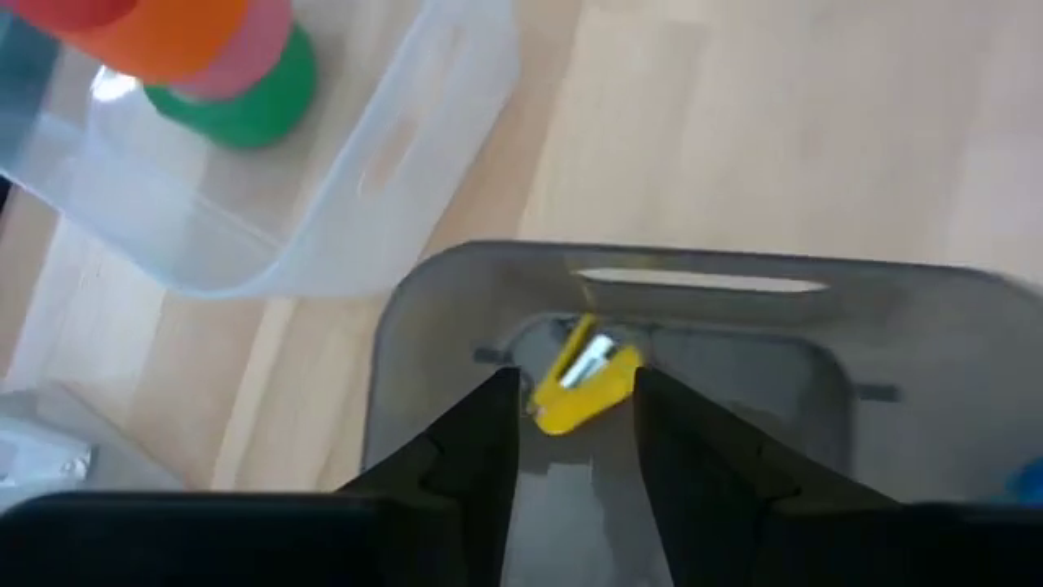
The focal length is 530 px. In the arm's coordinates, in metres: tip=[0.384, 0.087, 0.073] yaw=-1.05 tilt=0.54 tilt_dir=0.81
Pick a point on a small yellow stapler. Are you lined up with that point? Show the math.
Small yellow stapler: pixel (589, 382)
Spot straight below the gripper: (592, 390)
Gap right in the picture ≈ -0.001 m
Gap up in the picture ≈ 0.003 m
Picture right, in the arm's axes = (cos(yaw), sin(yaw)) = (cos(-1.05), sin(-1.05)) = (0.498, -0.867)
Picture up, in the arm's axes = (-sin(yaw), cos(yaw)) = (0.867, 0.498)
Move = gap right × picture right + gap up × picture up = -0.001 × (0.498, -0.867) + 0.003 × (0.867, 0.498) = (0.002, 0.002) m
New position = tip + move = (0.384, 0.087) + (0.002, 0.002) = (0.386, 0.089) m
Distance to move = √(0.002² + 0.002²) = 0.003 m
Lined up (within 0.02 m)? 0.003 < 0.02, so yes
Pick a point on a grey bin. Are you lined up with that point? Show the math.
Grey bin: pixel (877, 366)
Spot straight below the gripper: (592, 390)
Gap right in the picture ≈ 0.094 m
Gap up in the picture ≈ 0.007 m
Picture right, in the arm's axes = (cos(yaw), sin(yaw)) = (cos(-1.05), sin(-1.05)) = (0.498, -0.867)
Picture up, in the arm's axes = (-sin(yaw), cos(yaw)) = (0.867, 0.498)
Move = gap right × picture right + gap up × picture up = 0.094 × (0.498, -0.867) + 0.007 × (0.867, 0.498) = (0.053, -0.078) m
New position = tip + move = (0.384, 0.087) + (0.053, -0.078) = (0.437, 0.009) m
Distance to move = √(0.053² + (-0.078)²) = 0.094 m
Lined up (within 0.02 m)? 0.094 ≥ 0.02, so no
